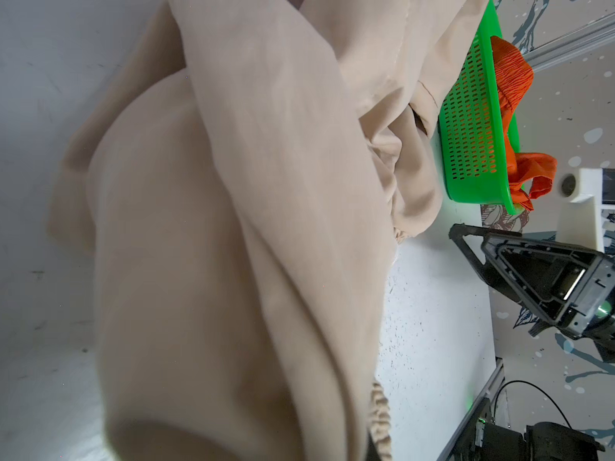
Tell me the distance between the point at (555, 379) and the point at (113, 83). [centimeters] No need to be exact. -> 90 cm
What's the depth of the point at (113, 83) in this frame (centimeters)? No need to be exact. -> 12 cm
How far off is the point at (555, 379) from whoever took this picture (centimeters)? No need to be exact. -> 57 cm
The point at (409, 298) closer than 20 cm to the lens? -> nope
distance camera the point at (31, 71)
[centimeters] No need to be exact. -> 11 cm
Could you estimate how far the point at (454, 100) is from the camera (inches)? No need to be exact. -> 17 in
